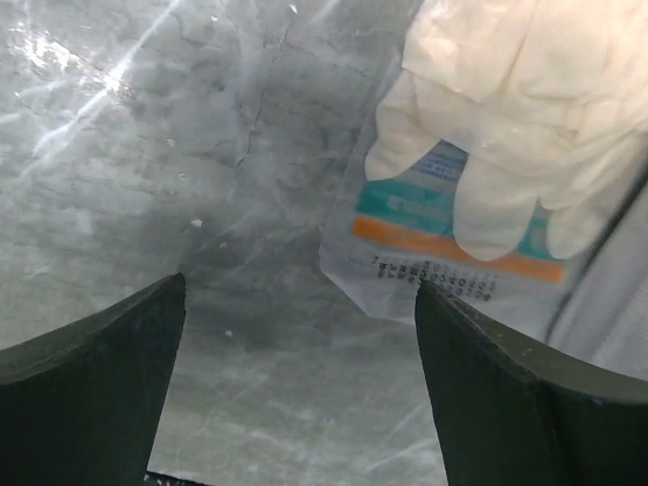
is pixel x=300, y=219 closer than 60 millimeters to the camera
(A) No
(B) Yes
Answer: A
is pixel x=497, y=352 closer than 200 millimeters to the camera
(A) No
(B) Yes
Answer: B
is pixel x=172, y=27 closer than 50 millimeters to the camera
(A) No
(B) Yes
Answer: A
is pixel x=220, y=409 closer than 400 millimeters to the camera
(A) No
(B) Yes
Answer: B
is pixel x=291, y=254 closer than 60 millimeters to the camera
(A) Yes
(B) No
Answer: B
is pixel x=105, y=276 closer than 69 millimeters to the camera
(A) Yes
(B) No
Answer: B
